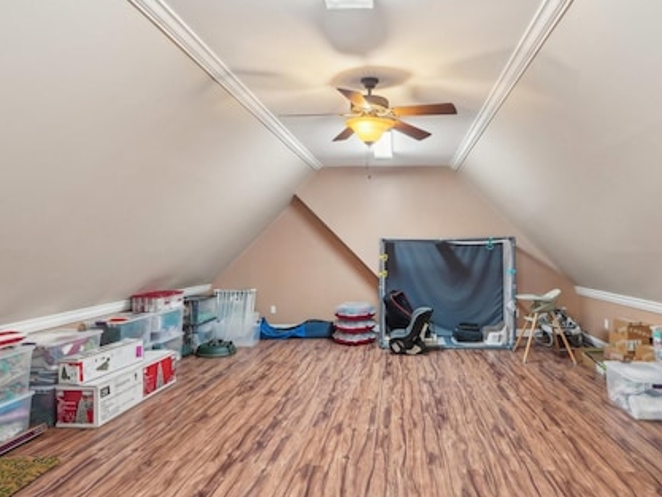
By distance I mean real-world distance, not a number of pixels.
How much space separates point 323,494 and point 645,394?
9.04 ft

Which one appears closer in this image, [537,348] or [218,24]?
[218,24]

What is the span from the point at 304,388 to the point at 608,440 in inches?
105

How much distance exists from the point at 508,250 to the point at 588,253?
1466mm

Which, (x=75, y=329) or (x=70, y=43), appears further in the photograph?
(x=75, y=329)

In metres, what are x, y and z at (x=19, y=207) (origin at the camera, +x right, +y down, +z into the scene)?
(-1.83, -0.25, 2.67)

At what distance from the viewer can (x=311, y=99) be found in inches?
138

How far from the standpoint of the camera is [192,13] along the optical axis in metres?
2.32

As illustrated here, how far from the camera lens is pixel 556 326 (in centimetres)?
480

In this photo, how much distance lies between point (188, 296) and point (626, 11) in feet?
19.4

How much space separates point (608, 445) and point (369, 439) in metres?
1.69

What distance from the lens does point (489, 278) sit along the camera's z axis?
19.2 ft

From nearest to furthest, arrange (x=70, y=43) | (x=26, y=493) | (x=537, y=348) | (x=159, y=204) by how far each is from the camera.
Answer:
(x=70, y=43)
(x=26, y=493)
(x=159, y=204)
(x=537, y=348)

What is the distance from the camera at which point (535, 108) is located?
113 inches

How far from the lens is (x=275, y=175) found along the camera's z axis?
5190 millimetres

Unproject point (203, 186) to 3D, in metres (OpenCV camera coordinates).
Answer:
(-1.20, -0.61, 4.13)

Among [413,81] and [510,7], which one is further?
[413,81]

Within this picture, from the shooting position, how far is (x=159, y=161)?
3.30m

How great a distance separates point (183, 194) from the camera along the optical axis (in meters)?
3.95

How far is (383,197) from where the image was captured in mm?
6169

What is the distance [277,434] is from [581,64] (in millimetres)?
3208

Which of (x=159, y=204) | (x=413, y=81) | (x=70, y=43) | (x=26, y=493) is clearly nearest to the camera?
(x=70, y=43)

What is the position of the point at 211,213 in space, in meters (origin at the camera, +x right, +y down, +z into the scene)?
(-1.29, -0.39, 4.74)
